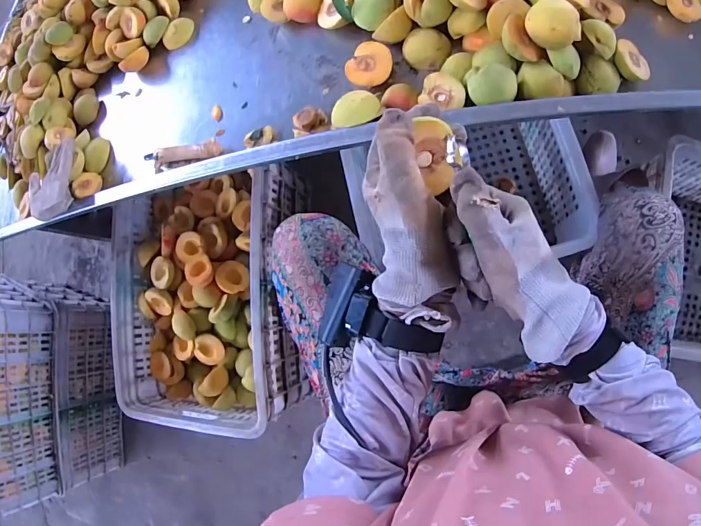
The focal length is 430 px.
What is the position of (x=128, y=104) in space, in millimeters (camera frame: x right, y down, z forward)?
(-396, -262, 629)

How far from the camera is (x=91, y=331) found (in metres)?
0.908

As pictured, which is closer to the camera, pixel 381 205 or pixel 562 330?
pixel 562 330

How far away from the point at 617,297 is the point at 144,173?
66.5 centimetres

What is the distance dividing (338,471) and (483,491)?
0.406ft

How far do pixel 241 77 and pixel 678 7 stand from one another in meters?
0.646

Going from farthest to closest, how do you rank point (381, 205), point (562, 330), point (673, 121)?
1. point (673, 121)
2. point (381, 205)
3. point (562, 330)

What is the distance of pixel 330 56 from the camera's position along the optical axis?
0.541m

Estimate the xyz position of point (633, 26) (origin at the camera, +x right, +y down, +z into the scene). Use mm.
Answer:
(388, -336, 432)

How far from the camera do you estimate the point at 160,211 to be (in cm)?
87.5

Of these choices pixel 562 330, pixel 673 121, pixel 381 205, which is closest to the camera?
pixel 562 330

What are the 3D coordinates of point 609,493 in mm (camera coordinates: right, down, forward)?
(160, 155, 209)

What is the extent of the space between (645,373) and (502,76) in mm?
341

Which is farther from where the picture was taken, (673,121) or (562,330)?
(673,121)

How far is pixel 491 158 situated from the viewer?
2.741 feet

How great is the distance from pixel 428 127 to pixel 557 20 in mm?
231

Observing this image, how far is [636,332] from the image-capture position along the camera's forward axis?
0.371 metres

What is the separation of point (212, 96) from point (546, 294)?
0.534 metres

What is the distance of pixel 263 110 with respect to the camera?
55.8 centimetres

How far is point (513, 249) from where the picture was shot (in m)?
0.281

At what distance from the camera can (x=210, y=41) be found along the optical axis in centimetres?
60.0

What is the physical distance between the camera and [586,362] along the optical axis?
276 mm
